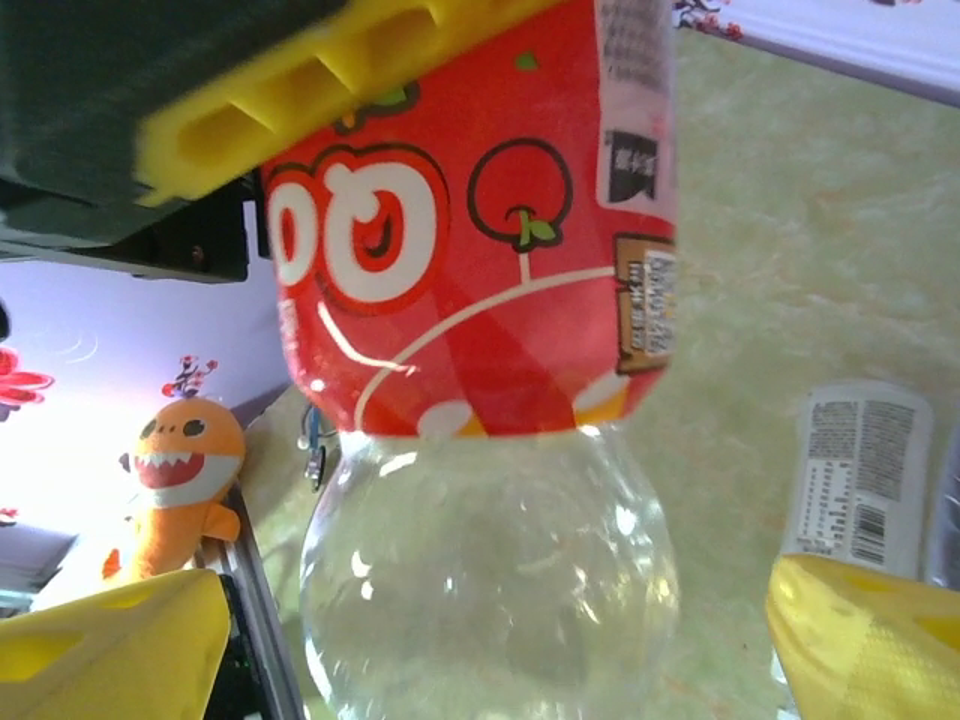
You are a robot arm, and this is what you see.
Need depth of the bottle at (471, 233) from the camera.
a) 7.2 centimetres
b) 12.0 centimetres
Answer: a
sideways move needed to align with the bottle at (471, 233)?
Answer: 0.3 centimetres to the left
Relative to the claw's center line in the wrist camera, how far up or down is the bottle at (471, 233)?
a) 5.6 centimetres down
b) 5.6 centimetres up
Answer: b
